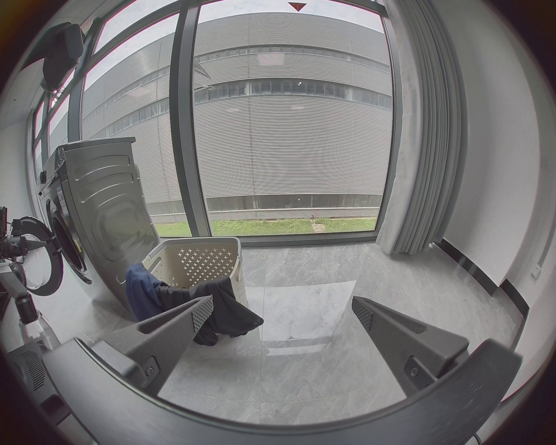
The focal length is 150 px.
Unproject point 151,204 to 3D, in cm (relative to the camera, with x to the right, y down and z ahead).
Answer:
(-106.7, -14.6, 102.4)

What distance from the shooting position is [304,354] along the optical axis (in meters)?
0.46

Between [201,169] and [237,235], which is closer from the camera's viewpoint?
[201,169]

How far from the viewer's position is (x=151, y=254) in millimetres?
486

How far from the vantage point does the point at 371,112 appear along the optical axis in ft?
2.63

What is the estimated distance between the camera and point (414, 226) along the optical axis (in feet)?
2.77

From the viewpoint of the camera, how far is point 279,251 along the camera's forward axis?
42.85 inches

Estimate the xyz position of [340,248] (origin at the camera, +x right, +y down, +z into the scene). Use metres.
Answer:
(0.481, 0.206, 1.103)

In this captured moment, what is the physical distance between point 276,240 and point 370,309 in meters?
1.06

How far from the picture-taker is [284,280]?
83.6 centimetres

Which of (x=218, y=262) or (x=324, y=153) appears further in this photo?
(x=324, y=153)

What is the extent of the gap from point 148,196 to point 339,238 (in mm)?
1604

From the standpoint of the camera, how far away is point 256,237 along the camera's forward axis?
3.817 feet

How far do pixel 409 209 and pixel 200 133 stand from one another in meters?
1.48

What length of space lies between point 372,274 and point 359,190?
2.066ft

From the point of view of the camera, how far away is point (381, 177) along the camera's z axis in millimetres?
1026

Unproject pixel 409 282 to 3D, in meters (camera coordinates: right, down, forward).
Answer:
(0.829, 0.386, 0.716)

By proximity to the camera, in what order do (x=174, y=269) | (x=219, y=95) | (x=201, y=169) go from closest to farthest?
(x=174, y=269) < (x=219, y=95) < (x=201, y=169)

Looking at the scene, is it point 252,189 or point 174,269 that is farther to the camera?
point 252,189

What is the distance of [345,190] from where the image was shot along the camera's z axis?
1071mm

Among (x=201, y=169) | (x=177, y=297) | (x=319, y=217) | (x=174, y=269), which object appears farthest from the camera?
(x=319, y=217)

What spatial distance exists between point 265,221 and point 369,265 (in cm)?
81.4

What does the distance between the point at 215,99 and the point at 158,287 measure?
105.5 cm
